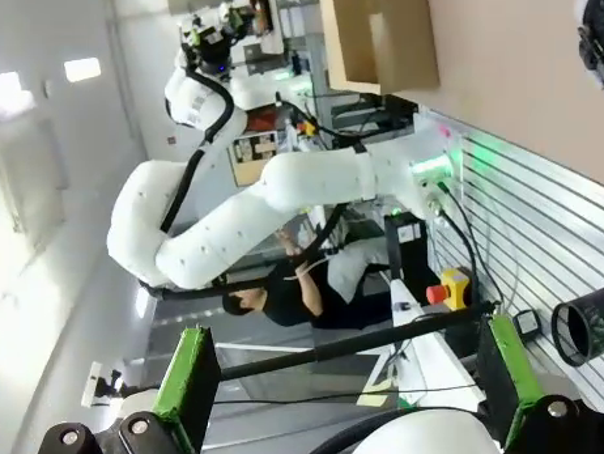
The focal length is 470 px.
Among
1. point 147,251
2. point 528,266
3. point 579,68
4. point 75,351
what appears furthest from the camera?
point 75,351

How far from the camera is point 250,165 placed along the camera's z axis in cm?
349.2

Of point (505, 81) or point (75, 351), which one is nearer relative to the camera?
point (505, 81)

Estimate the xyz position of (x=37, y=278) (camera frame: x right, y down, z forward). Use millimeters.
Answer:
(-1635, 323, 2622)

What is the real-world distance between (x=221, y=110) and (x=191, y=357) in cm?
98.0

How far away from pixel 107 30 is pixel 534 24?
614.3 centimetres

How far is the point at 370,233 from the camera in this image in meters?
2.980

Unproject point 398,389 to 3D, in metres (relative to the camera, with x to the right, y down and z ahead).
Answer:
(0.284, 0.486, 1.350)

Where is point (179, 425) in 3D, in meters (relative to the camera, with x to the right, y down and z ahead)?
(-0.030, 0.048, 0.106)

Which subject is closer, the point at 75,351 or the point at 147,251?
the point at 147,251

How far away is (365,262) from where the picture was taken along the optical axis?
2.902m

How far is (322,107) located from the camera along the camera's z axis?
2423mm

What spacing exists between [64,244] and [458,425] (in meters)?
3.407

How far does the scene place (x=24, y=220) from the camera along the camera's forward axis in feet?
8.588

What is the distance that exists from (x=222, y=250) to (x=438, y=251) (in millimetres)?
543

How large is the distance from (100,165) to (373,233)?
2.821 meters

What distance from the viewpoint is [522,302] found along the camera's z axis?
30.35 inches

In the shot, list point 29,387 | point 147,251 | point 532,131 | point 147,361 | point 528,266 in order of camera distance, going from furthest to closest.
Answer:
point 147,361 → point 29,387 → point 147,251 → point 528,266 → point 532,131

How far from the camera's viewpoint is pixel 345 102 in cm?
256.9

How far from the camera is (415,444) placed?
25.7cm

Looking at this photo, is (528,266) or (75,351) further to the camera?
(75,351)

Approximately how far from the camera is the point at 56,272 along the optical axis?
290.8 cm

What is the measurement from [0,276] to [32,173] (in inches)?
35.94
